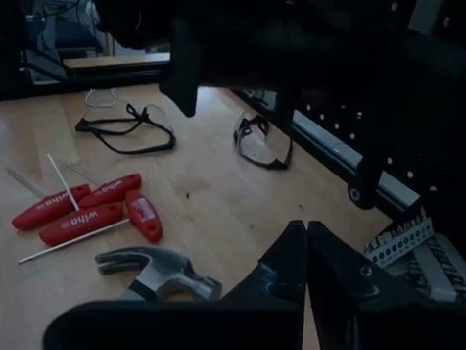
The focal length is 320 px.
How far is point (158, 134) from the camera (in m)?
0.49
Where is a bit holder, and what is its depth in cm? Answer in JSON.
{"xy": [402, 240], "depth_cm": 27.2}
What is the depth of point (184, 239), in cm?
33.2
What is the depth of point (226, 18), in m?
0.17
